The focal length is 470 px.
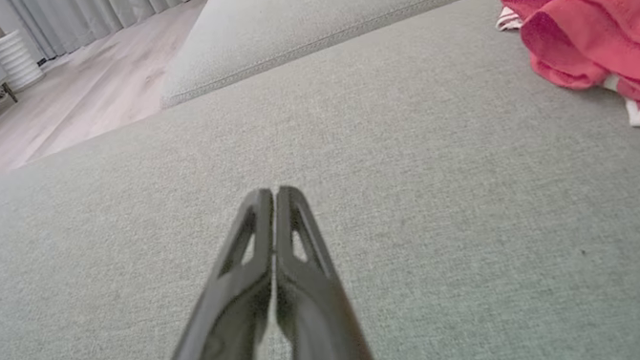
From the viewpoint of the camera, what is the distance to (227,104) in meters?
0.42

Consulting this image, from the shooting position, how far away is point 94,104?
2107 mm

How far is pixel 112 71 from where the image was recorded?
2.54 meters

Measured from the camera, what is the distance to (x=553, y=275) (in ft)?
0.62

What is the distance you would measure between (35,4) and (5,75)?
1.06 meters

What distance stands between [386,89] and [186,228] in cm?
16.6

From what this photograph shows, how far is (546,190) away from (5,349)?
0.979 feet

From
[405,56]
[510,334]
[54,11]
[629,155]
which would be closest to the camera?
[510,334]

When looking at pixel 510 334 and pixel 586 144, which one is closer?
pixel 510 334

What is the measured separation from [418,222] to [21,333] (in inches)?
9.22

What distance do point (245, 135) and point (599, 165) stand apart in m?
0.22

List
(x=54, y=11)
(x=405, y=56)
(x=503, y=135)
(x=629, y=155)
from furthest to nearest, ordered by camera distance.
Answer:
(x=54, y=11) → (x=405, y=56) → (x=503, y=135) → (x=629, y=155)

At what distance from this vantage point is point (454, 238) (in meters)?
0.21

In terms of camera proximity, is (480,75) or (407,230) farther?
(480,75)

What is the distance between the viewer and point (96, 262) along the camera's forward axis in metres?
0.29

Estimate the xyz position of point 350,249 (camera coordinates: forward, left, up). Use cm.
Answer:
(22.8, -1.4, -3.3)

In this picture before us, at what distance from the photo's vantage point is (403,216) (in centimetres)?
23.3

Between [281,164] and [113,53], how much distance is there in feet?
9.84

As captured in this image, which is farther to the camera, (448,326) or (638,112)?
(638,112)

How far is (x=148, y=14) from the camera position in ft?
11.79

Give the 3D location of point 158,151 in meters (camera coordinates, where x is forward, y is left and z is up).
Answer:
(0.389, 0.138, 0.024)

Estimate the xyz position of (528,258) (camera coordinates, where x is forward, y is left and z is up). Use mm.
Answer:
(198, -83, -31)

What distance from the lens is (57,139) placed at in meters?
1.84
